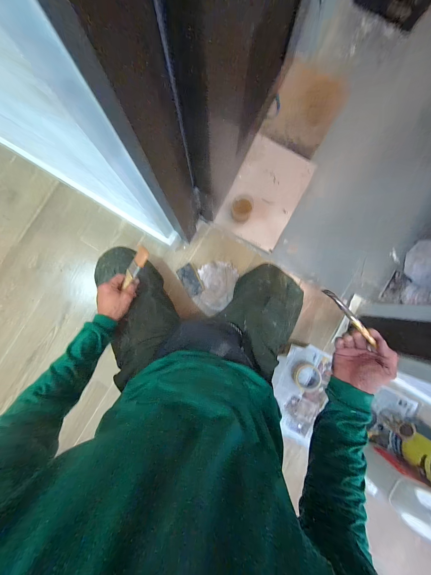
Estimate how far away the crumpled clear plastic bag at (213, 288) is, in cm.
77.3
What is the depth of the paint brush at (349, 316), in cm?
36.5
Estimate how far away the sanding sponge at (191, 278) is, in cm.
77.9
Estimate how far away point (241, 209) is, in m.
0.726
